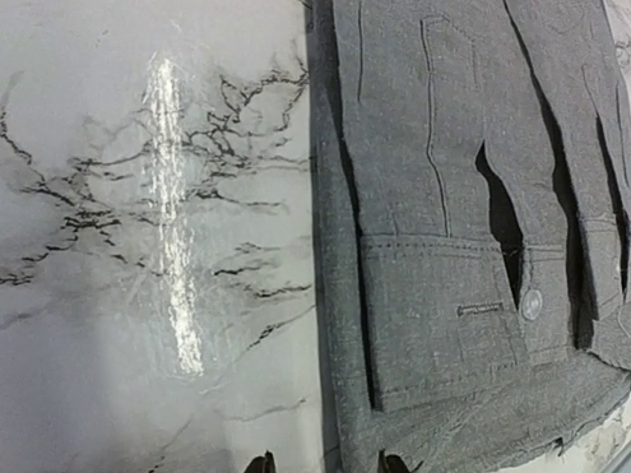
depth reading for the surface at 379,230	130 millimetres
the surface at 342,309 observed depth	124 millimetres
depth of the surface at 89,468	94 millimetres
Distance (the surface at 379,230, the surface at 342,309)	27 millimetres
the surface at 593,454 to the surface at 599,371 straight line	58 millimetres
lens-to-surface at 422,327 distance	129 millimetres
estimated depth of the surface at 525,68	188 millimetres
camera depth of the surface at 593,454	204 millimetres
